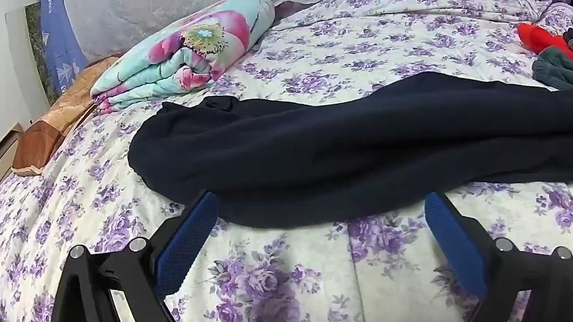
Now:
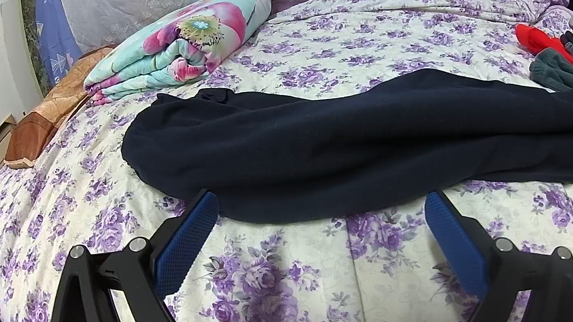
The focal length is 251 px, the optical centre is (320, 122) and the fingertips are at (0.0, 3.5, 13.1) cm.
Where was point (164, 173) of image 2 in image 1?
[170, 179]
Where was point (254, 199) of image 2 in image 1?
[260, 206]
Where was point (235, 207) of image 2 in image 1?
[239, 212]
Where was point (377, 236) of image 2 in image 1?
[378, 240]
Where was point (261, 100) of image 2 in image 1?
[264, 107]
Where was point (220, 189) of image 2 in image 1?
[223, 194]
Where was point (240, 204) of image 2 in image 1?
[244, 209]
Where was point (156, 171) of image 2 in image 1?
[162, 178]
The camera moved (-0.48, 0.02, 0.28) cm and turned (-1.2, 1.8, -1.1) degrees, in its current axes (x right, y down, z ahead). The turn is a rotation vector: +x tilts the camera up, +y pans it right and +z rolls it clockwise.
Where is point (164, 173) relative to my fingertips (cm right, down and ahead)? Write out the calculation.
Same point in image 1: (170, 179)
Lens distortion: too large to triangulate
Estimated depth: about 15.9 cm
Right of the camera: about -11.7 cm
Down from the camera: about 3.9 cm
From the fingertips = (right, down, depth) - fingertips = (-11.7, 3.9, 15.9) - (0.0, 3.5, 13.1) = (-11.7, 0.4, 2.8) cm
If I closed now, would that point be between the fingertips? no
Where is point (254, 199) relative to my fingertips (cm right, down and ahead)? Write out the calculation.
Same point in image 1: (260, 206)
Lens distortion: small
Corrected for the turn = (260, 206) rotated by (1.2, -1.8, 1.1) degrees = (250, 200)
Shift in x = 250 - 254 = -4 px, too small to triangulate
Estimated depth: about 15.9 cm
Right of the camera: about -4.5 cm
Down from the camera: about 5.2 cm
From the fingertips = (right, down, depth) - fingertips = (-4.5, 5.2, 15.9) - (0.0, 3.5, 13.1) = (-4.5, 1.7, 2.8) cm
If I closed now, would that point be between the fingertips? no
